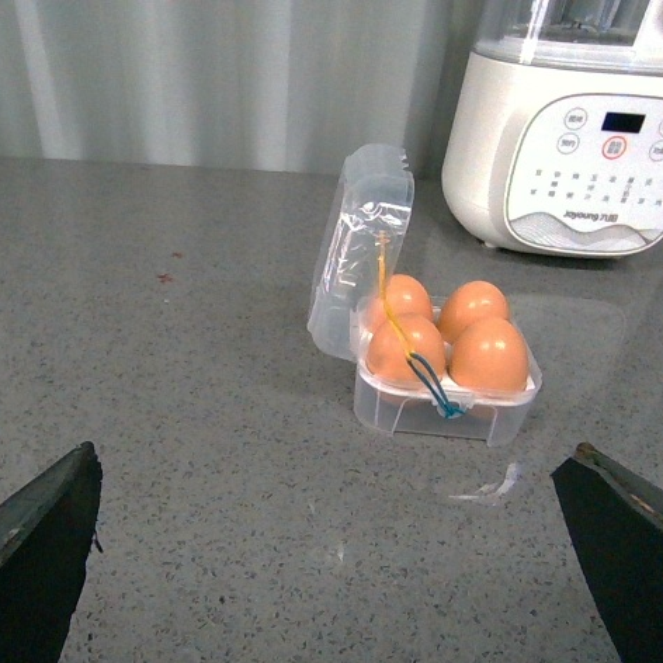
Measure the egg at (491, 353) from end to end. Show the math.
Physical span ≈ 3.8 cm
Endpoints: (453, 349), (527, 357)
Span in pixels = √((527 - 453)² + (357 - 349)²) = 74 px
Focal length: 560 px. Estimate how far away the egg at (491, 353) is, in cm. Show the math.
Distance from the camera = focal length × physical span / span in pixels = 560 × 3.8 / 74 = 28.8 cm
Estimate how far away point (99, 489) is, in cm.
10.1
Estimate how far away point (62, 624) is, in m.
0.087
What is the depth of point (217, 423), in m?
0.316
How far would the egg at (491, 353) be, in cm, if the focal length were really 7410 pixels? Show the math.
Distance from the camera = focal length × physical span / span in pixels = 7410 × 3.8 / 74 = 380.5 cm
